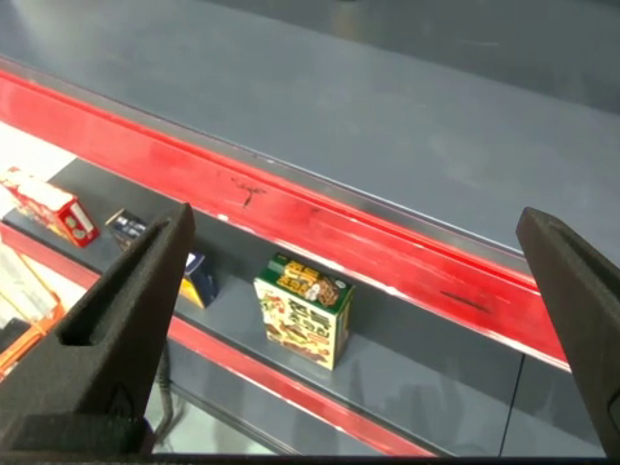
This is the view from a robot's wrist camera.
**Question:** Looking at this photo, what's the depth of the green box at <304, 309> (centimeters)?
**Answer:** approx. 51.6cm

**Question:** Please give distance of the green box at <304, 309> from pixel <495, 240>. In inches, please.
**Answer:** approx. 12.7in

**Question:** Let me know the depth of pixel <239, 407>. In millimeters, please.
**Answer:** approx. 939mm

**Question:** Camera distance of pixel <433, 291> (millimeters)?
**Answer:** approx. 247mm

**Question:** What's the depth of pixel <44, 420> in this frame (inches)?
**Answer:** approx. 2.4in

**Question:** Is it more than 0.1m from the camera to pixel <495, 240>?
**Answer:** yes

